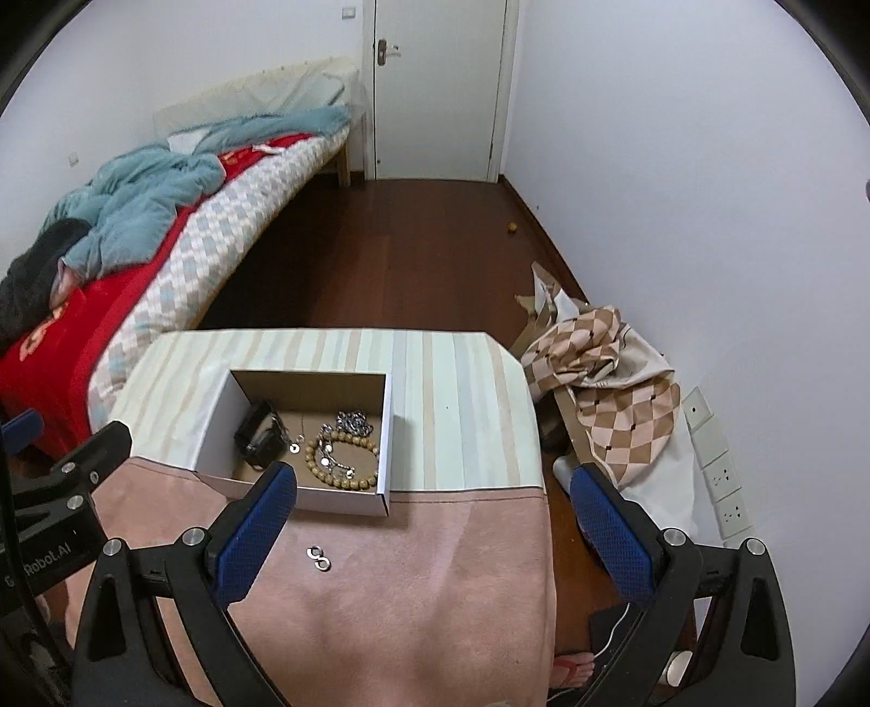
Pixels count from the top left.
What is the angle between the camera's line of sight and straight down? 42°
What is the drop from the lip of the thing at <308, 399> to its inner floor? 2.7 inches
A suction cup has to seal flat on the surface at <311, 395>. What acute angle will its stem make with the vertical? 87°
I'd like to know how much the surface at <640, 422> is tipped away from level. 41°
